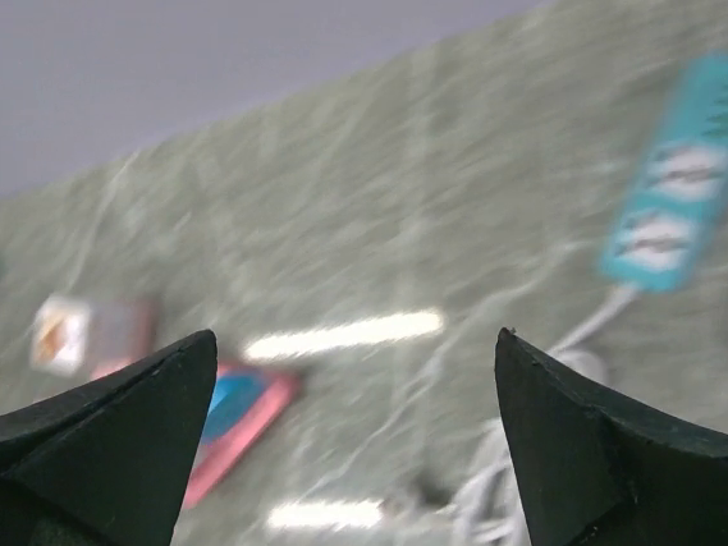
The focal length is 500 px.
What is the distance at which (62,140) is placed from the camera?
1.605ft

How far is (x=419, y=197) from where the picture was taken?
1.390ft

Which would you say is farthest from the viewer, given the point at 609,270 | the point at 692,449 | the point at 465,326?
the point at 465,326

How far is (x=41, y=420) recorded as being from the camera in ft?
0.270

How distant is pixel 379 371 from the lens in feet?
1.394

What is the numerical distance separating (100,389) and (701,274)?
0.380 metres

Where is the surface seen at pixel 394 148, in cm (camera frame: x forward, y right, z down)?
(43.5, 2.6, -10.7)

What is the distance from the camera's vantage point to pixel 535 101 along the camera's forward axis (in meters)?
0.395

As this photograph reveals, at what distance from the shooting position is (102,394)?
0.311 ft

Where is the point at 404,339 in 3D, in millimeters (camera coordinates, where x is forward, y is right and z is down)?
(419, 34, 56)

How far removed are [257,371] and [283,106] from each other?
25.0 centimetres

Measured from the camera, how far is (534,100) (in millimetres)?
395

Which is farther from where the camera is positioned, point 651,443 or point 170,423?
point 170,423

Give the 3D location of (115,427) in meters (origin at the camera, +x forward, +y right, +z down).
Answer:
(0.092, -0.046, 0.029)

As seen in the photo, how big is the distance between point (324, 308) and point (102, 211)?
29.0 centimetres

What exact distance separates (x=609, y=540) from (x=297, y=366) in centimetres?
39.3

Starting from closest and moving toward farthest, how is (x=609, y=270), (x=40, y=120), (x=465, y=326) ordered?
1. (x=609, y=270)
2. (x=465, y=326)
3. (x=40, y=120)

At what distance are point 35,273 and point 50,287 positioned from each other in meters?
0.032

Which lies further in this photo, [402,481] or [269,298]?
[269,298]

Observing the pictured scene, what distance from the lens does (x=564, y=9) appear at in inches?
15.43

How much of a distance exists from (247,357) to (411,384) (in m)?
0.160

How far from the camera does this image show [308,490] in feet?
1.445

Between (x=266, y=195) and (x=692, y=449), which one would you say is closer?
(x=692, y=449)
